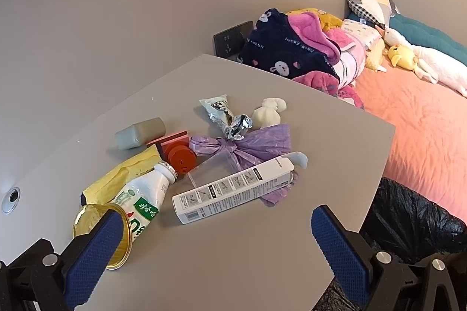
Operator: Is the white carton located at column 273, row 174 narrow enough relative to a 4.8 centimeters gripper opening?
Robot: yes
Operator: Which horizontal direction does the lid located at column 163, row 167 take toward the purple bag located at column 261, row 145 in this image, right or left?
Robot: right
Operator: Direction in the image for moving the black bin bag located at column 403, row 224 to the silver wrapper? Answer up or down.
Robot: up
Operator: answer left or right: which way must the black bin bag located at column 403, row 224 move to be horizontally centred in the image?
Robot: left
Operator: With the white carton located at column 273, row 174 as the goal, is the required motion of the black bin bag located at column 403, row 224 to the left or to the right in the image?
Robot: left
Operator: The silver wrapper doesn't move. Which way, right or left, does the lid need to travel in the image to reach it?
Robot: right
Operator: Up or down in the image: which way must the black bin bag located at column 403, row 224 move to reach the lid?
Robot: up
